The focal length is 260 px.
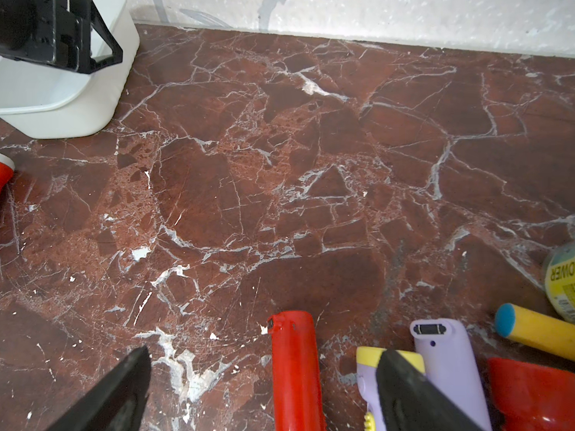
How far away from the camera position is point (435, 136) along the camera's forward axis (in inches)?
12.54

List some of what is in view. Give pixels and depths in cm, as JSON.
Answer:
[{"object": "yellow stick", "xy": [557, 339], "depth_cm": 21.1}]

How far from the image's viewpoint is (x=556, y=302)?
0.782 feet

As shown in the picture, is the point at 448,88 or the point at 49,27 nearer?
the point at 49,27

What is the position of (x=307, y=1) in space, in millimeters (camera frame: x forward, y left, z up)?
(402, -30, 311)

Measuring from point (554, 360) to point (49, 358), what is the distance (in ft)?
1.45

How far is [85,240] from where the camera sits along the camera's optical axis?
278 mm

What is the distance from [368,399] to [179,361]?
0.16m

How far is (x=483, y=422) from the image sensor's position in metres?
0.18

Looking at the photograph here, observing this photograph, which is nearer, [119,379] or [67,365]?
[119,379]

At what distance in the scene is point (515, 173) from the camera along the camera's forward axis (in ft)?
0.97

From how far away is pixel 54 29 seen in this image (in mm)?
212

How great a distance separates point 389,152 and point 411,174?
3.5 cm

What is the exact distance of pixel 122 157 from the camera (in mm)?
324

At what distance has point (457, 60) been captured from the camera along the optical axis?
0.37m

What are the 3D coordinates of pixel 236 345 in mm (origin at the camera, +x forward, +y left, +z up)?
(233, 48, -110)

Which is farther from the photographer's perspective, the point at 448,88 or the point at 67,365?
the point at 448,88

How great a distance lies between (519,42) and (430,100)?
0.17 m
